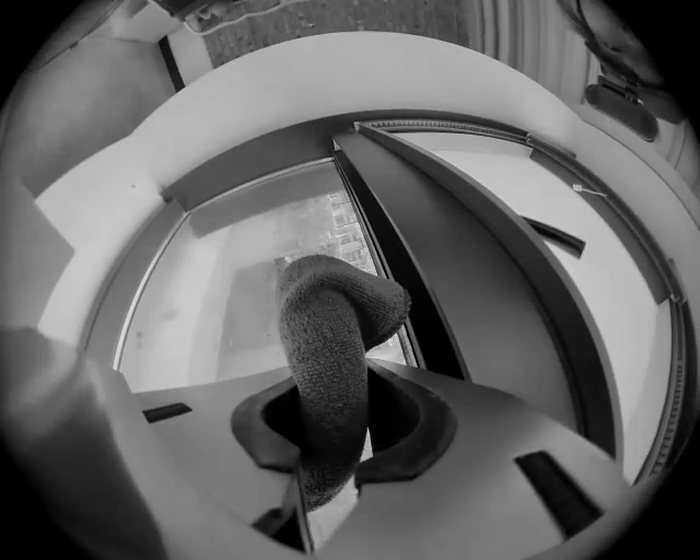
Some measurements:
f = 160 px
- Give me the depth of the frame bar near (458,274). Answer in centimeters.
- 9.3 cm.
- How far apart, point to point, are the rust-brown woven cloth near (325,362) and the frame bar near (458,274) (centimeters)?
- 9.2 cm.
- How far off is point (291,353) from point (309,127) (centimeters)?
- 53.4 cm.
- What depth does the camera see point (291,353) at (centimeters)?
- 6.9 cm.
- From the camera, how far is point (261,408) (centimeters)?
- 5.0 cm.
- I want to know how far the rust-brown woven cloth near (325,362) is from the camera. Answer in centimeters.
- 6.8 cm.
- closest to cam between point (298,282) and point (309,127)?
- Point (298,282).
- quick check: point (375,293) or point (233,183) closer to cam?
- Point (375,293).
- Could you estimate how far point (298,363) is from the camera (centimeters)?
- 6.8 cm.
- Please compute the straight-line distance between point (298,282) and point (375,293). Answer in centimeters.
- 4.0 cm.
